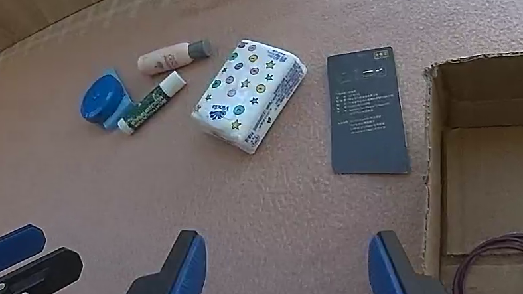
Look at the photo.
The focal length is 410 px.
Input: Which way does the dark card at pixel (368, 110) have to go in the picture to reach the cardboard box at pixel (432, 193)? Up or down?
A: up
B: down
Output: B
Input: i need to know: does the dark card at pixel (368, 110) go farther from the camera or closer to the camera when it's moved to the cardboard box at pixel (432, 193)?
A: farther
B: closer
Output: B
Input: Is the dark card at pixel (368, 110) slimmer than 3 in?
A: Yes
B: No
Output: A
